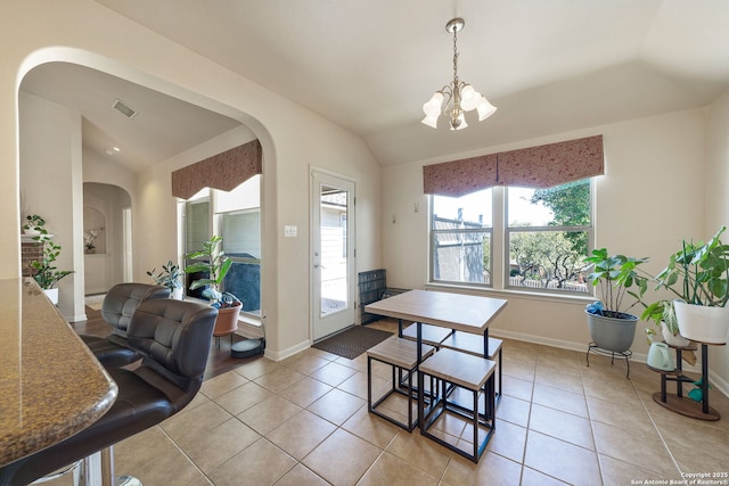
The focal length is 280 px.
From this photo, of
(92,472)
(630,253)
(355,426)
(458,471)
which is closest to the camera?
(92,472)

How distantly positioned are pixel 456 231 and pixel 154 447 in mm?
3697

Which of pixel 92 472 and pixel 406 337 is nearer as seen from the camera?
pixel 92 472

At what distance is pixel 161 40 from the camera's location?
2.07 meters

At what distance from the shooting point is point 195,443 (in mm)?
1728

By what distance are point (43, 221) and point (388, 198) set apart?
4934mm

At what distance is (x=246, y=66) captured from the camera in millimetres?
2457

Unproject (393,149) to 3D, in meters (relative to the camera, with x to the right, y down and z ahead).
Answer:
(0.42, -1.37, 4.11)

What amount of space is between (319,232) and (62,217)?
3.94 meters

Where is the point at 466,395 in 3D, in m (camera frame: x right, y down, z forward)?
(0.81, 1.21, 2.23)

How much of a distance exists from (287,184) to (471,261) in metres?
2.59

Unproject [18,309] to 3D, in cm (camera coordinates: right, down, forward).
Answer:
(-116, 22, 94)

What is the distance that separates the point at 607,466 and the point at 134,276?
733cm

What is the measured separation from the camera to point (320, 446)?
5.59 ft

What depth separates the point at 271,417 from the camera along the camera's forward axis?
198 cm

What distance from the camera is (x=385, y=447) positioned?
169cm

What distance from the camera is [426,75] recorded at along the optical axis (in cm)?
259

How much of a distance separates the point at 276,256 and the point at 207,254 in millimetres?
1212

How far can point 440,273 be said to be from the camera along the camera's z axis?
13.5 feet

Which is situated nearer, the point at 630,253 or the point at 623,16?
the point at 623,16

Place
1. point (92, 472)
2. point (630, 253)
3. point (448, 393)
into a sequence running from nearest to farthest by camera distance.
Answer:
point (92, 472) → point (448, 393) → point (630, 253)

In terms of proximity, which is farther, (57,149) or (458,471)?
(57,149)

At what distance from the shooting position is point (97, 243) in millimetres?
6566
